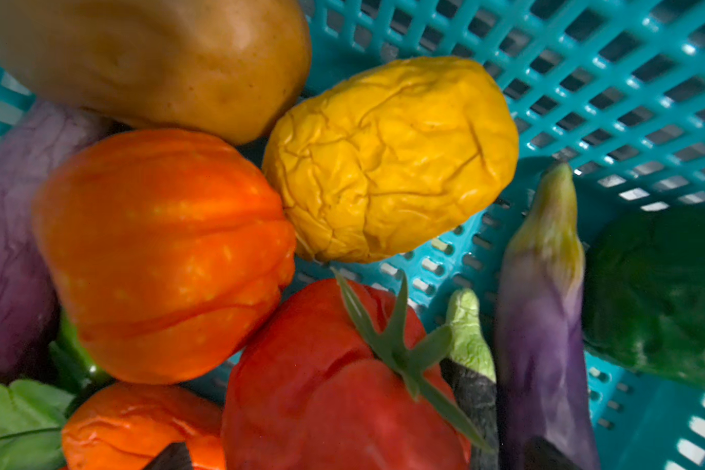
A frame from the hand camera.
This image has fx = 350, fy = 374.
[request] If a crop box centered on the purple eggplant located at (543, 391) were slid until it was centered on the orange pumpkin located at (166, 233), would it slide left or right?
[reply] left
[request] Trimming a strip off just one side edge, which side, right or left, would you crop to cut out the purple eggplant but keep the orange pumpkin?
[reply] right
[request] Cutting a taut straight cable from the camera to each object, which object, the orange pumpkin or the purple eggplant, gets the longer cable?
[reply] the purple eggplant
